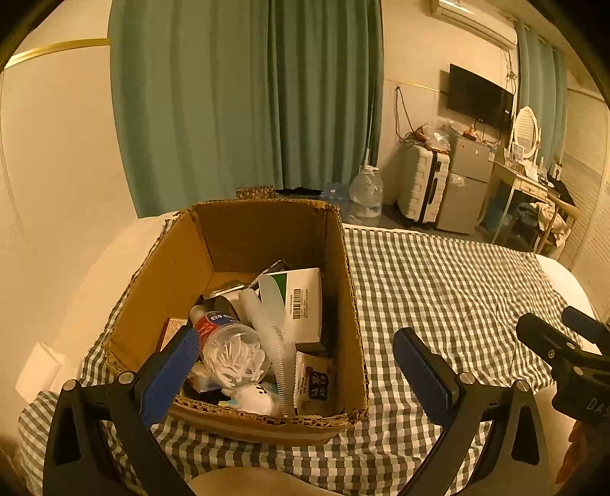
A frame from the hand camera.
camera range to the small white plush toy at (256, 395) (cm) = 17.5
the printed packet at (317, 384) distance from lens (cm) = 18.7
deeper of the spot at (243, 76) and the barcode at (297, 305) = spot at (243, 76)
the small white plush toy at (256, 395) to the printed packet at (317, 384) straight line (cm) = 5.5
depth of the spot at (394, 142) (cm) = 164.4
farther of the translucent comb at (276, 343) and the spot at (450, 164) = spot at (450, 164)
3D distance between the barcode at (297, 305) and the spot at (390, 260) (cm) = 26.5
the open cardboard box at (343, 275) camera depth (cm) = 22.1
